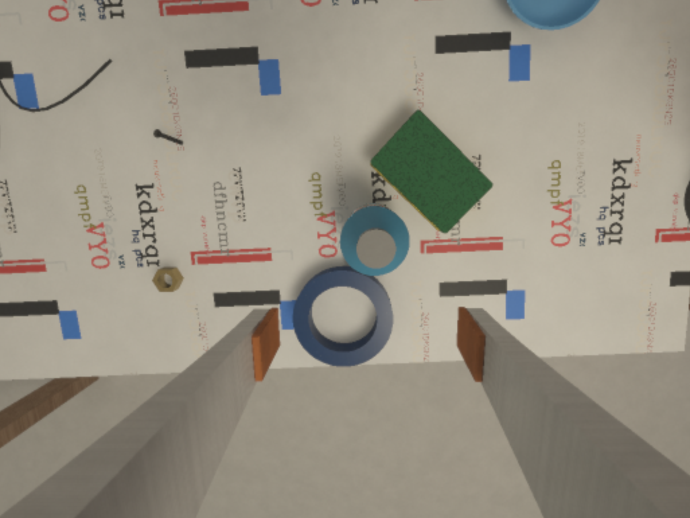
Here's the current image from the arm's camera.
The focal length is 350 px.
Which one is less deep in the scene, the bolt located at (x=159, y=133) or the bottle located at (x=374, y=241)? The bottle.
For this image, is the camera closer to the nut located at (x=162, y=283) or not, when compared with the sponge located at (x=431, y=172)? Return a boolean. False
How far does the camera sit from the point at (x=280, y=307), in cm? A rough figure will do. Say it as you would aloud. Forty-two centimetres.
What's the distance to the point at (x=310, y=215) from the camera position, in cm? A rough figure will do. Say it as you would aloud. Forty centimetres.
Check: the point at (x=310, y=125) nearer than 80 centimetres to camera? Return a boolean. True
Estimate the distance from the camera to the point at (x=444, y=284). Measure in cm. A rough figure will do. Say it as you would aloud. Forty centimetres.
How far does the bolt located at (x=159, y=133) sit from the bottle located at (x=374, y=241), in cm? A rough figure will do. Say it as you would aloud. Twenty-eight centimetres.
